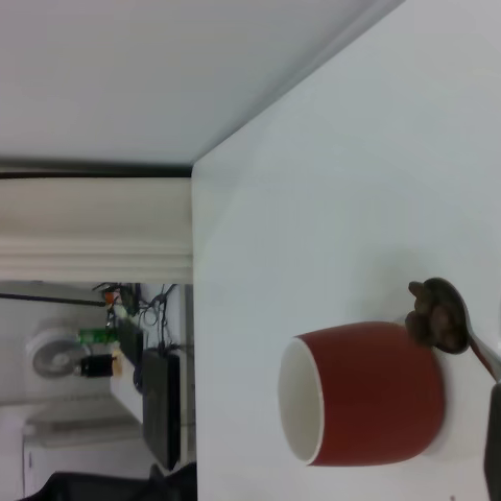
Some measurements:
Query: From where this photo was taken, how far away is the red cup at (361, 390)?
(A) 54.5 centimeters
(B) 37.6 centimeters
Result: B
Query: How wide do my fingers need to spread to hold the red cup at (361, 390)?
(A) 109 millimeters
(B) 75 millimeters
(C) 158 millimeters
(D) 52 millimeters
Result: A
